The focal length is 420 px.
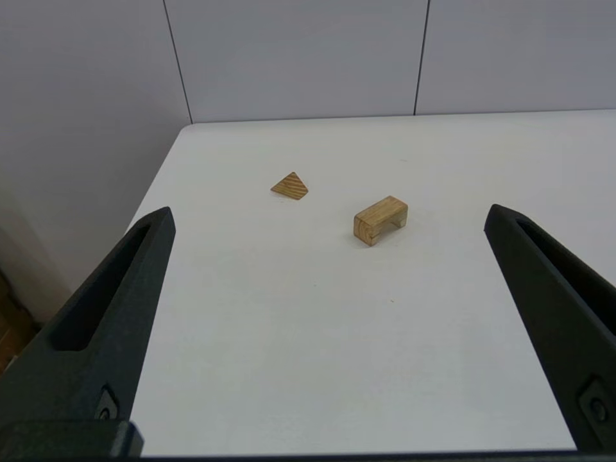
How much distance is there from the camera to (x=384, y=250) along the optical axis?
1.542 feet

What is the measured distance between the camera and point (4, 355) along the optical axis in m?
1.11

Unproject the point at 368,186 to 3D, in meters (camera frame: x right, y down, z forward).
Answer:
(0.083, -0.061, 0.569)

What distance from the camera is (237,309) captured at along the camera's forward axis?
413 millimetres

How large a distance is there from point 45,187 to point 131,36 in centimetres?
40.4

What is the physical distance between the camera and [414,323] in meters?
0.39

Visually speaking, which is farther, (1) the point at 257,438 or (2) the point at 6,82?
(2) the point at 6,82

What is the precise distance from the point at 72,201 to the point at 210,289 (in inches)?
24.27

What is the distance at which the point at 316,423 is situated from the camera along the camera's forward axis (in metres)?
0.32

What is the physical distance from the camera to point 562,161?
60.1 centimetres

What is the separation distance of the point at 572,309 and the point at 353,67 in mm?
662

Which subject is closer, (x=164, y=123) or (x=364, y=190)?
(x=364, y=190)

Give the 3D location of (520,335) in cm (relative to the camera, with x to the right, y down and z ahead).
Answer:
(19.5, 9.6, 37.7)

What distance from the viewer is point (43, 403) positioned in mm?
63

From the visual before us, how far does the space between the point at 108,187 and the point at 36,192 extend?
0.17 metres

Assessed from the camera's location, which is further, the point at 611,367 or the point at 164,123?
the point at 164,123

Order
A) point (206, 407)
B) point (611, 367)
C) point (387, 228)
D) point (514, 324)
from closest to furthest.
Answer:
point (611, 367) < point (206, 407) < point (514, 324) < point (387, 228)

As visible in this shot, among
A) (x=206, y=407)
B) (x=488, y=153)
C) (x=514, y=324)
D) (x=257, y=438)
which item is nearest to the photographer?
(x=257, y=438)

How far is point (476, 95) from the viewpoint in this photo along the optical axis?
2.330 feet

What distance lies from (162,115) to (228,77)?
14.7 centimetres

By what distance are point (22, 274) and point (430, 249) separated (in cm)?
107.1

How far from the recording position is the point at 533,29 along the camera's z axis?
639 mm

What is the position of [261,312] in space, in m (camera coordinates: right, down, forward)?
(-0.046, 0.080, 0.409)
